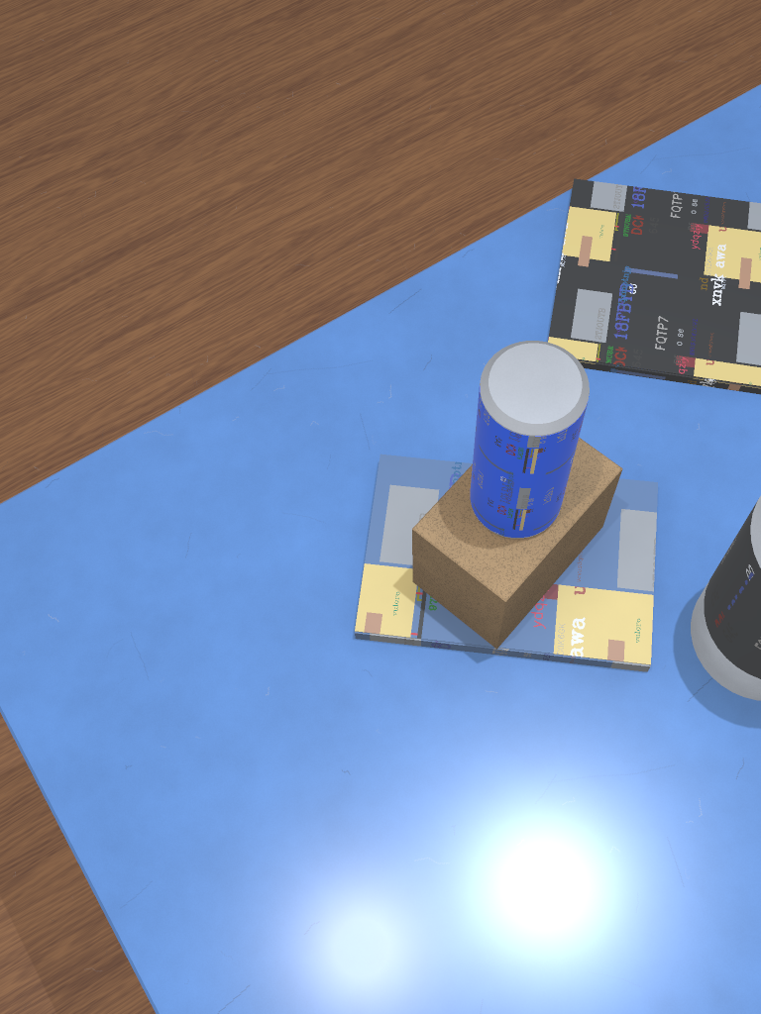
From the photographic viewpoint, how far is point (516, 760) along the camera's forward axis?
0.746 meters

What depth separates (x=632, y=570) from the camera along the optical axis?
78.1 centimetres

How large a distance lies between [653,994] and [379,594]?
284 mm

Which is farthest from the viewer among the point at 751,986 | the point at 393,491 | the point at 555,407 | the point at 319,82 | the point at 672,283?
the point at 319,82

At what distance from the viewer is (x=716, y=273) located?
87.7 centimetres

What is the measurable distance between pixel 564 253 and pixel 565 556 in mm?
258

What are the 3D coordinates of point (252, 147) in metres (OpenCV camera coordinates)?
(-0.215, -0.603, 2.036)

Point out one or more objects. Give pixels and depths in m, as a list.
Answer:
- can (526, 436): 0.580 m

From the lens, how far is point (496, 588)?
68.6cm

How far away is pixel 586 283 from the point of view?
87.7 centimetres

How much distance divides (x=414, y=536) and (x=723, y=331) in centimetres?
30.1

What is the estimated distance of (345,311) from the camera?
1.896 metres

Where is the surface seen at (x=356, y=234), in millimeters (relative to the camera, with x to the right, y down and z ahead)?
(-39, -439, 1956)

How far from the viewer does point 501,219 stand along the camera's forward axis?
1960 mm

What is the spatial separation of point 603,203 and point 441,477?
0.259 m

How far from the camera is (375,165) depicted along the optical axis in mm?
2012

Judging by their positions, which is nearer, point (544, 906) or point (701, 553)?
point (544, 906)

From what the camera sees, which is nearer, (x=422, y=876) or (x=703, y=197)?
(x=422, y=876)
